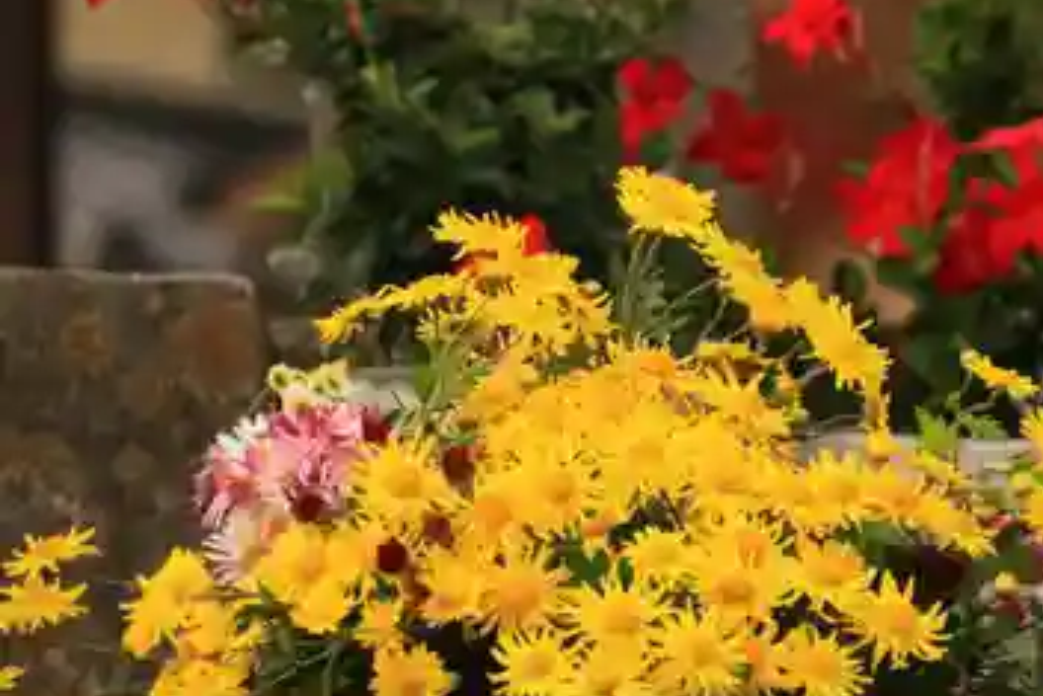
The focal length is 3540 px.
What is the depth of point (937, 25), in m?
2.23
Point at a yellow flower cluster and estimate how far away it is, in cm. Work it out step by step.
Location: (600, 502)
Edges: (143, 584), (955, 472)
Apparent size = sqrt((955 - 143)^2 + (584 - 472)^2) = 820 px
Physical size: about 33.3 cm
Depth = focal length * physical size / apparent size = 3540 * 33.3 / 820 = 143.8 cm
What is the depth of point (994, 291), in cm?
215.2
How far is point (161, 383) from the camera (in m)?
2.05
